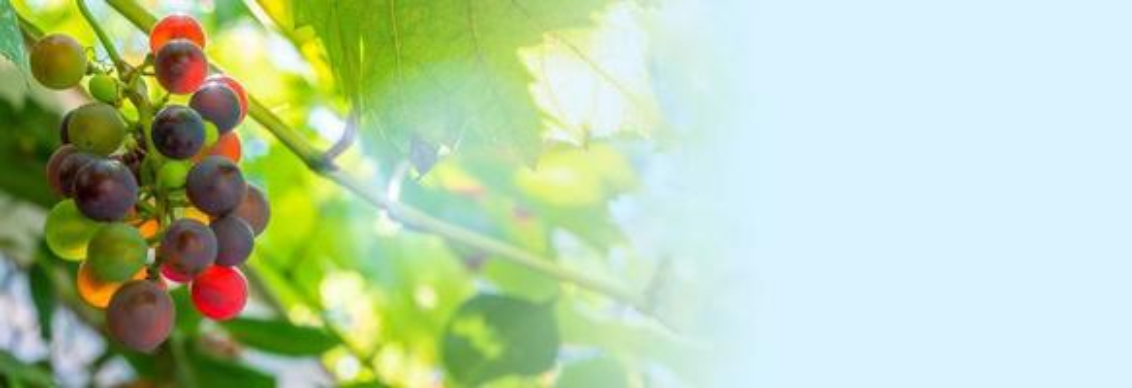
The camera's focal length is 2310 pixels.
<question>Tell me the distance between the camera and point (x=735, y=111).</question>
<answer>106 cm</answer>
<question>closer one? the large green leaf located at (x=280, y=336) / the bunch of grapes</question>
<answer>The bunch of grapes</answer>
<question>Depth to the dark ripe grape located at (x=140, y=315), please.</question>
<answer>56 cm</answer>
<question>So which is further, point (x=398, y=330) or point (x=491, y=115)?</question>
<answer>Point (x=398, y=330)</answer>
<question>Along the viewing direction, how far away is point (x=371, y=37)?</question>
<answer>64 cm</answer>
